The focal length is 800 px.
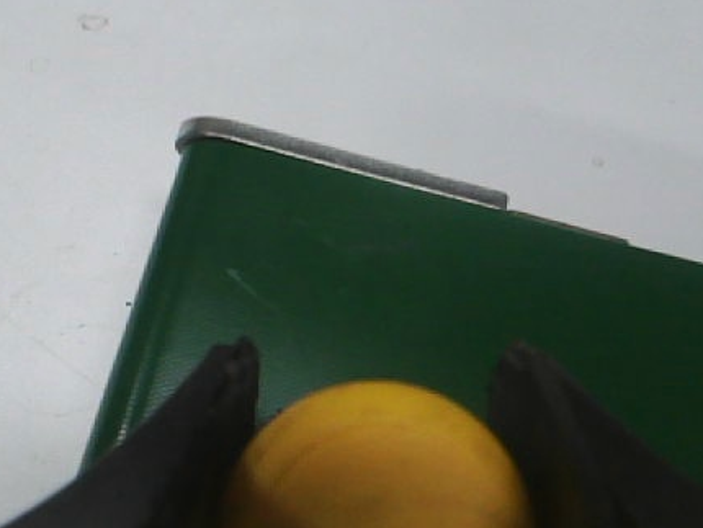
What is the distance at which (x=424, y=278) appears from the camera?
0.19 metres

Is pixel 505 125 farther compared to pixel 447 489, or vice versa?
pixel 505 125

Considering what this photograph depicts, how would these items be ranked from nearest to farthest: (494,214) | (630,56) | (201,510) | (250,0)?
(201,510), (494,214), (250,0), (630,56)

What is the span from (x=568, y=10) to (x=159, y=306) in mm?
208

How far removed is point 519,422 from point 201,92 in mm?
187

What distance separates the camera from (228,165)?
0.19 m

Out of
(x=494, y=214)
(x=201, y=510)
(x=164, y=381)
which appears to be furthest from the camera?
(x=494, y=214)

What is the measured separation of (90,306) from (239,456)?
14.4 centimetres

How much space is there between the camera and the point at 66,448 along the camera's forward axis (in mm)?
229

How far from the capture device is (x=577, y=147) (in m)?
0.29

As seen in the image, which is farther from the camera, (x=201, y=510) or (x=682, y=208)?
(x=682, y=208)

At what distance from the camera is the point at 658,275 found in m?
0.20

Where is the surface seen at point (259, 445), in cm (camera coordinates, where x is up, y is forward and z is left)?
(-2.4, 10.9, 1.2)

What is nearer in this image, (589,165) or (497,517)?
(497,517)

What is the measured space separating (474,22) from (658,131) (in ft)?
0.26

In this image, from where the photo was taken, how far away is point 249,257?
0.596ft

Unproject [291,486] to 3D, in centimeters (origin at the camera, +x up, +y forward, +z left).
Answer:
(-2.8, 10.3, 0.7)

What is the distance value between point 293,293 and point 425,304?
0.100ft

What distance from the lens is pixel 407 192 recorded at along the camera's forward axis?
0.19 metres

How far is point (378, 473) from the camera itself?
102 mm

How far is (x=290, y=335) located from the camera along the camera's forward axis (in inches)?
7.00

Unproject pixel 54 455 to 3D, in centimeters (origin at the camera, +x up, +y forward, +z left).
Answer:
(-5.2, 22.8, 8.2)

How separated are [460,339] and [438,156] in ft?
0.35
